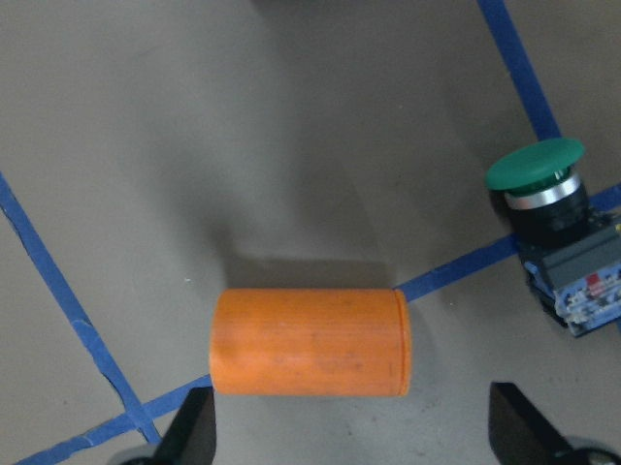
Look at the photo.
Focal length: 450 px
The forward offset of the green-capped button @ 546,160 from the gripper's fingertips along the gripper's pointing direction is 2.6 centimetres.
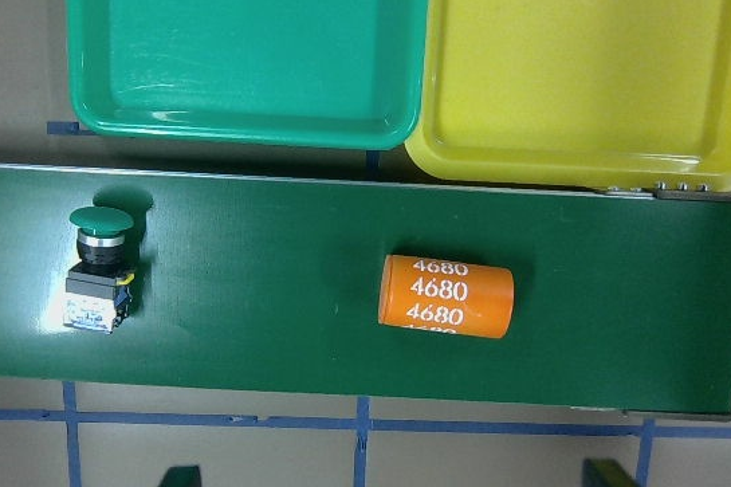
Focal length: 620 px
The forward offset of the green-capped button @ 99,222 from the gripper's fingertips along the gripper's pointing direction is 25.4 centimetres.
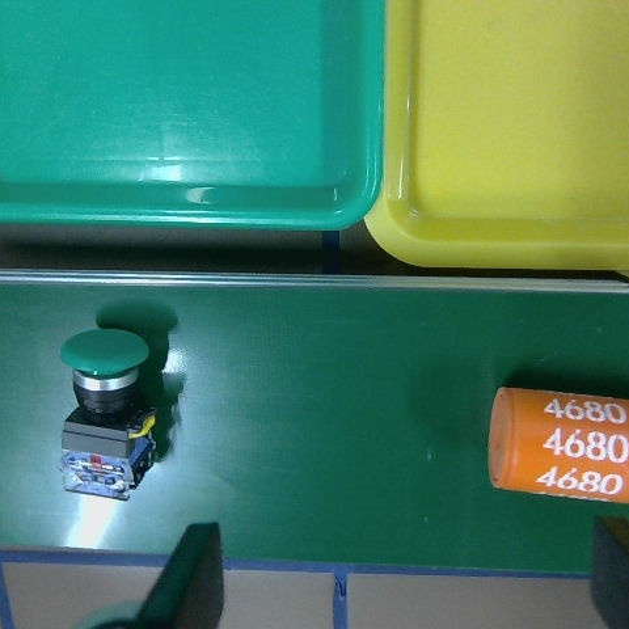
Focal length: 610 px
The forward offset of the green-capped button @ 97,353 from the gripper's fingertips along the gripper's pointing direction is 13.3 centimetres.
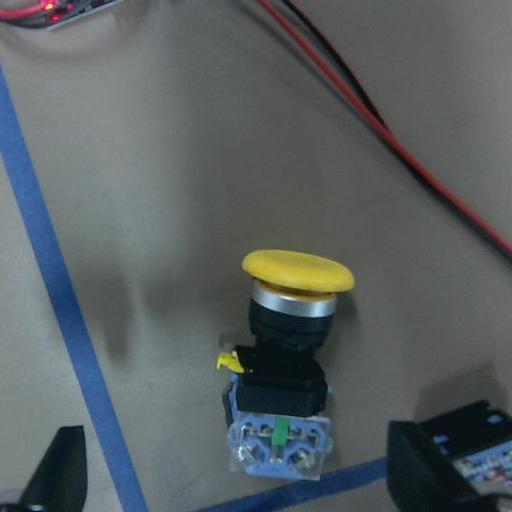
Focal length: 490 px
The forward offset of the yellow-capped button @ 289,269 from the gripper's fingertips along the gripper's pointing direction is 1.0 centimetres.
